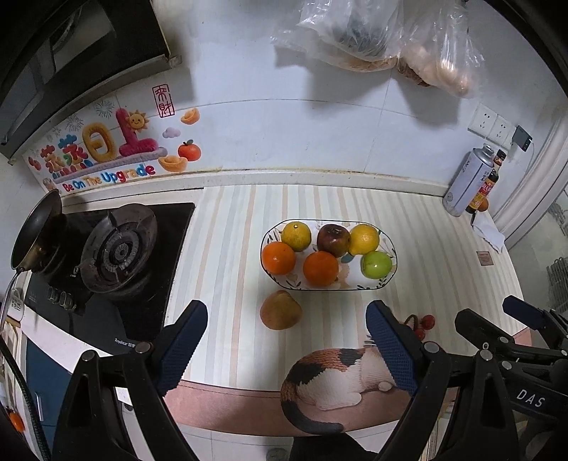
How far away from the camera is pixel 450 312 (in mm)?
362

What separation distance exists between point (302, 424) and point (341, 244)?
1.078ft

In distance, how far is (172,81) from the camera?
0.308 m

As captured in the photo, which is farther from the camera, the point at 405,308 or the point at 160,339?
the point at 405,308

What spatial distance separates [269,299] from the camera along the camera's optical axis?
1.121 ft

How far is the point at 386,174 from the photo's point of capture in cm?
53.0

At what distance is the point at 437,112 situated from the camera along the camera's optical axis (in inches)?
13.66

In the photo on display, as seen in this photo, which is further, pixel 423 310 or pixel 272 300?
pixel 423 310

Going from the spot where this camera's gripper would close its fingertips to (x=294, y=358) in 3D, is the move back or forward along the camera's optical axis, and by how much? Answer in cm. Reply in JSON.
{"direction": "forward", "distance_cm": 20.0}

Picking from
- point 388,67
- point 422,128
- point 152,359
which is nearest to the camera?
point 152,359

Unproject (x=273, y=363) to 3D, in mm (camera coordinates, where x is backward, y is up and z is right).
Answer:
(-325, -207, -21)

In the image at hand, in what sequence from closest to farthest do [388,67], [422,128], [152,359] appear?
[152,359] < [388,67] < [422,128]

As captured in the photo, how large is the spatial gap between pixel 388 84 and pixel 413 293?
0.437 metres

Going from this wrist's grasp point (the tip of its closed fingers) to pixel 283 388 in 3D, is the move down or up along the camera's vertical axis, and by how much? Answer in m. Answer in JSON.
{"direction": "down", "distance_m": 0.210}

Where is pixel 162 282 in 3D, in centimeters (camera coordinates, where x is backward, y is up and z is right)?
(-39.6, -8.6, -25.5)

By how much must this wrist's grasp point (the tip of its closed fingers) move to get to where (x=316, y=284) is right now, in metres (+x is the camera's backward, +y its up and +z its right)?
(-0.243, -0.042, 0.055)

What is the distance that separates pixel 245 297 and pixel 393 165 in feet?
1.588

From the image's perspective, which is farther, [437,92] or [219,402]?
[437,92]

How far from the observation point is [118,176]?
0.503 metres

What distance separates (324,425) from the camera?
0.852 ft

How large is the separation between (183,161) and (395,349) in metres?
0.578

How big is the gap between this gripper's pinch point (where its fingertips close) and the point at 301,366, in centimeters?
26.2

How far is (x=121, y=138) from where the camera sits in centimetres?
39.8

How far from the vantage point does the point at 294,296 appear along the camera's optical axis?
39.3 cm

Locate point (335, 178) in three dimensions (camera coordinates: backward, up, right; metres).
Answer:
(-0.537, 0.161, 0.130)

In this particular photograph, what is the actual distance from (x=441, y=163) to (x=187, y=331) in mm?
670

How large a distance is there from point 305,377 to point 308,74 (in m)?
0.543
